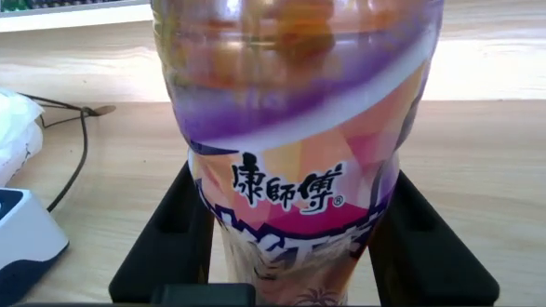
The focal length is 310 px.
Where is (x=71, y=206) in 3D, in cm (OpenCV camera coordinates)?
(-22.2, 5.8, 32.9)

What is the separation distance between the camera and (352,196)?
0.071 m

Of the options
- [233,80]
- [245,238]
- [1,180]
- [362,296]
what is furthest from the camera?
[1,180]

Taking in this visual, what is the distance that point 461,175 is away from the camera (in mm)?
323

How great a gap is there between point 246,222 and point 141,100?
1.864 ft

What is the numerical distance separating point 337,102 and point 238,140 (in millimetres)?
21

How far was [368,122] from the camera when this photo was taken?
0.203 feet

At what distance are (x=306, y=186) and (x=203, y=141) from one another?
25 mm

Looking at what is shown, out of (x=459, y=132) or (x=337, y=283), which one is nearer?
(x=337, y=283)

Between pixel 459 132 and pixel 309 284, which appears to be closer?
pixel 309 284

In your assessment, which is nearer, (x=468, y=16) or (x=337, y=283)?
(x=337, y=283)

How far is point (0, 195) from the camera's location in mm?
236

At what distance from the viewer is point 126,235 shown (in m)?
0.285

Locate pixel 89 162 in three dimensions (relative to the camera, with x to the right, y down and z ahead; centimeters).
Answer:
(-24.8, 1.2, 40.5)

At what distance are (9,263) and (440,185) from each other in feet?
1.242

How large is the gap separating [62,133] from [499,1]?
65.3cm

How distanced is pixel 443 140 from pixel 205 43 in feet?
1.285

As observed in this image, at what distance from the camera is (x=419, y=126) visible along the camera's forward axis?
1.345 feet

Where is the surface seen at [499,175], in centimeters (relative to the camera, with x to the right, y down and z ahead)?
(23.2, 2.2, 32.0)

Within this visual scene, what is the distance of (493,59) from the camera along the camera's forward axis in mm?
423

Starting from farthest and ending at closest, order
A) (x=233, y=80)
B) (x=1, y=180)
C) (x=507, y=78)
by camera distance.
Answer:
(x=507, y=78), (x=1, y=180), (x=233, y=80)

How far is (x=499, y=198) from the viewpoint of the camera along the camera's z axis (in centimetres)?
29.3

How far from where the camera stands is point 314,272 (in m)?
0.085
